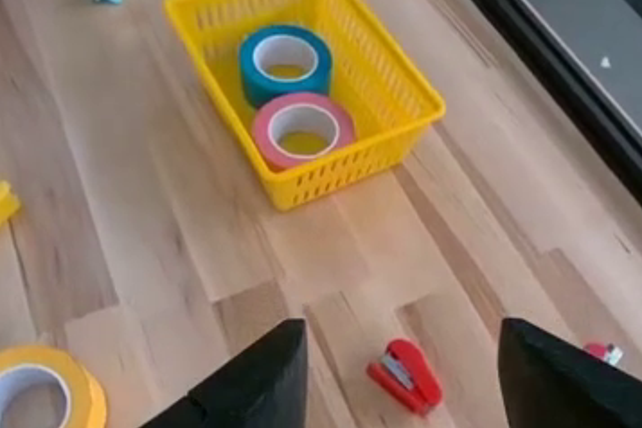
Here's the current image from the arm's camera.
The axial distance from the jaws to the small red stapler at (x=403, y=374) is 157 mm.
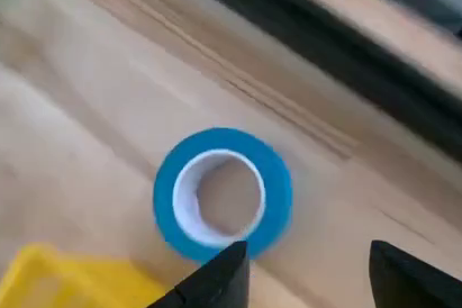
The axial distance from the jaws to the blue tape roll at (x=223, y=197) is 73 mm.
